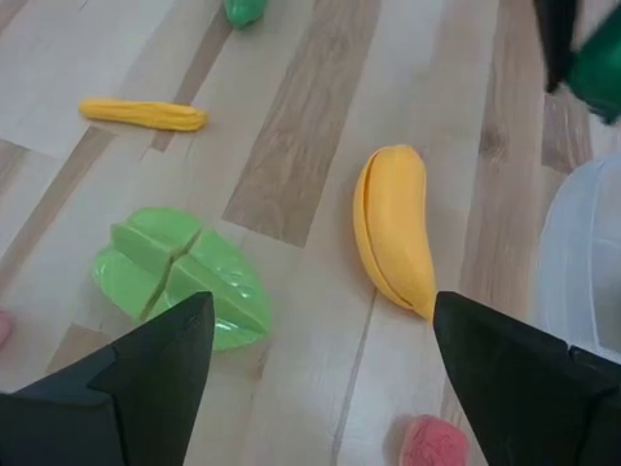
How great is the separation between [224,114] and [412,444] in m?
0.20

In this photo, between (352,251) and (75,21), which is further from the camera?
(75,21)

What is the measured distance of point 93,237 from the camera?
0.20m

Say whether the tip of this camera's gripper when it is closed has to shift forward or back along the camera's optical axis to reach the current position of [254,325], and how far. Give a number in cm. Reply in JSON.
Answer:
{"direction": "forward", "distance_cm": 6.8}

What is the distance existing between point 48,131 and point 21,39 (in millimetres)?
69

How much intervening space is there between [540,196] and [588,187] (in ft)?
0.17

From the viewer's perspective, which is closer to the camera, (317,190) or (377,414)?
(377,414)

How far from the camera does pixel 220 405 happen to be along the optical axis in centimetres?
18.5

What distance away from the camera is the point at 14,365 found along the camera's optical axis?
17.3 centimetres

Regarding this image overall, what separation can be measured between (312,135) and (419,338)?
0.428 ft

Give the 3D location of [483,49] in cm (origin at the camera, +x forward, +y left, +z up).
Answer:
(31.9, -12.8, 13.6)

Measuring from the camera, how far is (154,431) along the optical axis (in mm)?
69

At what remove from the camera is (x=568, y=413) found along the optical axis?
0.07 meters

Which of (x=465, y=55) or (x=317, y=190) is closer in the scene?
(x=317, y=190)

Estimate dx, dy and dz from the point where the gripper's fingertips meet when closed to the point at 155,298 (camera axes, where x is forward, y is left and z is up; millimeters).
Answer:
(55, 66, -7)

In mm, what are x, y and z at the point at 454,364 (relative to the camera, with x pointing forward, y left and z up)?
(98, -33, -30)

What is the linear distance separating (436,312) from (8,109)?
0.24 meters

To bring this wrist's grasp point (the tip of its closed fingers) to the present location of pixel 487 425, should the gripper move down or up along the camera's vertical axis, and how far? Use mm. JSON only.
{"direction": "down", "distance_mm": 19}

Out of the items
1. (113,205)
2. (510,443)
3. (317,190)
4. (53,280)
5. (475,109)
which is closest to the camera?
(510,443)

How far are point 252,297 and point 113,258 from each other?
6.0cm

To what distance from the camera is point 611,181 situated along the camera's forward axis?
0.29m

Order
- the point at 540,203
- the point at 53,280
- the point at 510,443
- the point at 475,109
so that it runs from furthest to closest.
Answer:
1. the point at 475,109
2. the point at 540,203
3. the point at 53,280
4. the point at 510,443

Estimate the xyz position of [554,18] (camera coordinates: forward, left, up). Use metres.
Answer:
(0.177, -0.099, 0.087)

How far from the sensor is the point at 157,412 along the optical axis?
70mm

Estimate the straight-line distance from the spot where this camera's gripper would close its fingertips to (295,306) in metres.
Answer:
0.10

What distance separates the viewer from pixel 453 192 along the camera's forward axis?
0.26m

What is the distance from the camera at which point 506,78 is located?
312 mm
